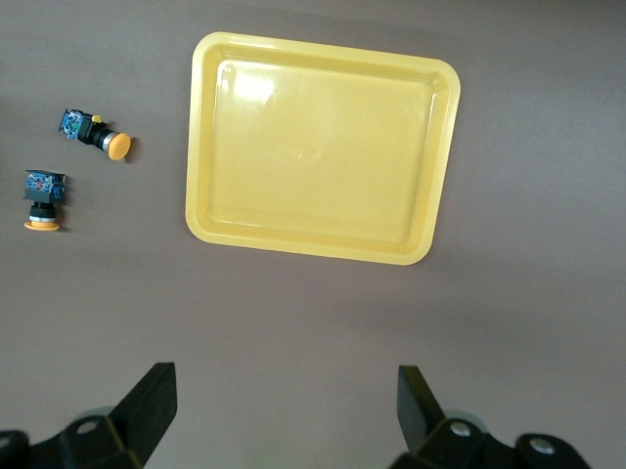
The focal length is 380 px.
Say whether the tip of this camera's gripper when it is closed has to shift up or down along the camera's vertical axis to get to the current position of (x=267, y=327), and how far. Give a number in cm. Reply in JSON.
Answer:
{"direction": "down", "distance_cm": 7.8}

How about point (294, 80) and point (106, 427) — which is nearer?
point (106, 427)

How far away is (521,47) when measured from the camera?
0.48m

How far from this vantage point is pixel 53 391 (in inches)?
23.53

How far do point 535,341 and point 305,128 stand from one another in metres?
0.47

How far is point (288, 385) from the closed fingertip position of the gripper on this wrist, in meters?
0.46

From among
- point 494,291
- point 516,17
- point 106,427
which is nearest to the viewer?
point 106,427

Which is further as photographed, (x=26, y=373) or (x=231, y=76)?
(x=26, y=373)

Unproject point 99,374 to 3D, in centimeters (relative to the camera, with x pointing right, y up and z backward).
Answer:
(-34.0, -21.9, -59.0)

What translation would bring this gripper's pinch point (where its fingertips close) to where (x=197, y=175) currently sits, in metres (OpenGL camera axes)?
(-0.145, 0.140, -0.333)

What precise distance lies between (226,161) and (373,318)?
1.012ft

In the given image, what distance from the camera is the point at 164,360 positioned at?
22.96 inches

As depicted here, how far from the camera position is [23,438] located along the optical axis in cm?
11.0

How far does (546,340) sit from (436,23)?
0.48m

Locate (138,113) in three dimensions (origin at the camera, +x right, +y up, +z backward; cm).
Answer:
(-23.8, 16.5, -50.6)

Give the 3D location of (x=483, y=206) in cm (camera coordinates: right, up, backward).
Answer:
(23.4, 4.1, -52.6)

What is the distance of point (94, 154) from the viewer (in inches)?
20.41

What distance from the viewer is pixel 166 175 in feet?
1.72

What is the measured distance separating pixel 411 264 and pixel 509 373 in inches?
9.78

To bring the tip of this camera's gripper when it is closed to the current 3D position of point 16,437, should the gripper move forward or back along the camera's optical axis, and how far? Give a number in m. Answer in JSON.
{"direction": "back", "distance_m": 0.057}

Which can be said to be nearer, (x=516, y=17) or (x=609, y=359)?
(x=516, y=17)

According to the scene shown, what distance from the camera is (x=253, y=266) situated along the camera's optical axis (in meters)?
0.55

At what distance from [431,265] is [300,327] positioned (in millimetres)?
214

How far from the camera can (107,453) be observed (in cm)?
9.3

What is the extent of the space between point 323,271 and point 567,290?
360 mm

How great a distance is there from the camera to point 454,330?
566mm

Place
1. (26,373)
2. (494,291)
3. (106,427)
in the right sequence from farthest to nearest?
(26,373), (494,291), (106,427)
